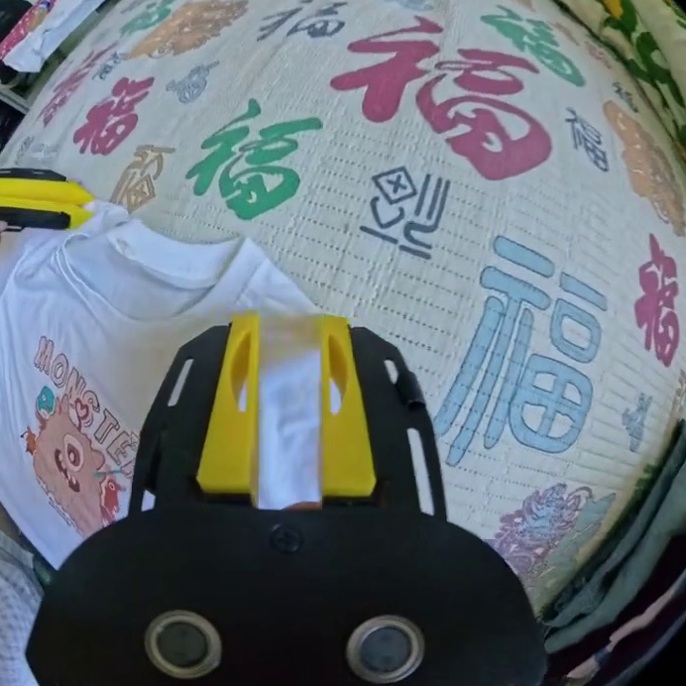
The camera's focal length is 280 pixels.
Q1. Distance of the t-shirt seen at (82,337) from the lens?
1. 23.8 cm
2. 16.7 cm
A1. 2

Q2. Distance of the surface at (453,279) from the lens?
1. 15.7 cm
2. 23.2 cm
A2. 1

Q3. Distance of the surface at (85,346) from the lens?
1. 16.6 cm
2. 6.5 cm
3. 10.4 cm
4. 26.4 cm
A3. 1

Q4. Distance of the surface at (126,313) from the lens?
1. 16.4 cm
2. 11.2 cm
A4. 1

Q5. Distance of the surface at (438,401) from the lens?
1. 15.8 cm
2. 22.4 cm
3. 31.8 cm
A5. 1

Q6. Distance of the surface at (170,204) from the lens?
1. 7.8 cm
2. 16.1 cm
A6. 2

